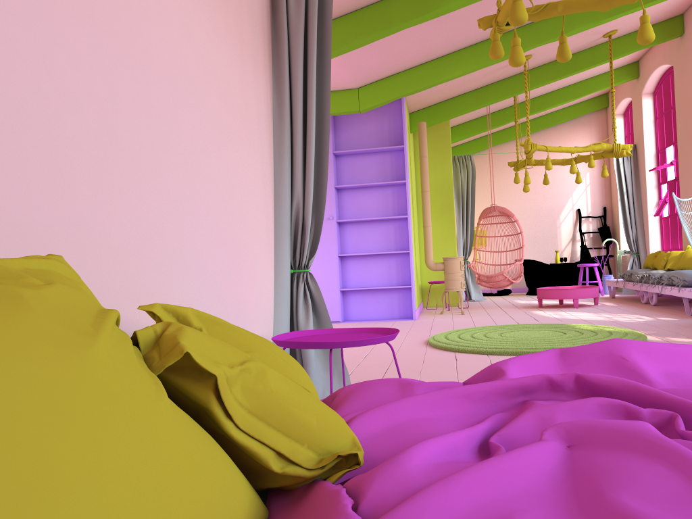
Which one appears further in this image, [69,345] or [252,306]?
[252,306]

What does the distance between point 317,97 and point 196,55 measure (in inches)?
50.2

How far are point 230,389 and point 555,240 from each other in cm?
1273

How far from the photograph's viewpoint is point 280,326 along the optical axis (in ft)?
11.1

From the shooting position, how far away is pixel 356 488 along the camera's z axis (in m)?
1.04

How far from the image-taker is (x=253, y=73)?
3253 millimetres

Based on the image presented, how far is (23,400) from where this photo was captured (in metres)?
0.67

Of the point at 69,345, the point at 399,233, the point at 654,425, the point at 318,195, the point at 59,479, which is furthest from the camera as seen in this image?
the point at 399,233

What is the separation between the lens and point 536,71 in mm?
8904

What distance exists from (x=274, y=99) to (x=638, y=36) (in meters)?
2.24

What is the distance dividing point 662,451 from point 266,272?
2.49 metres

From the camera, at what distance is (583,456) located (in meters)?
1.09

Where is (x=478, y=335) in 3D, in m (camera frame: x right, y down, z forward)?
(1.24, 0.65, 5.60)

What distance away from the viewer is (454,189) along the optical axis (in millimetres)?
11417

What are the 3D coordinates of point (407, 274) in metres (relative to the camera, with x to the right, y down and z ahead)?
(0.85, 0.10, 8.26)

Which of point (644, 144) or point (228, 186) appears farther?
point (644, 144)

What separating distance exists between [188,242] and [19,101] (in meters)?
0.95

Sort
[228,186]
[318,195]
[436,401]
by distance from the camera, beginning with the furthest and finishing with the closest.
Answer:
1. [318,195]
2. [228,186]
3. [436,401]

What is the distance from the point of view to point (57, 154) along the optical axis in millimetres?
1557

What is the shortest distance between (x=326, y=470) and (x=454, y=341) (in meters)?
4.31

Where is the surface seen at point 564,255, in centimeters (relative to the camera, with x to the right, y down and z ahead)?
(471, -24, 1290)

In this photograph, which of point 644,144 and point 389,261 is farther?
point 644,144

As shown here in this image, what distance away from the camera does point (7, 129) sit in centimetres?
138
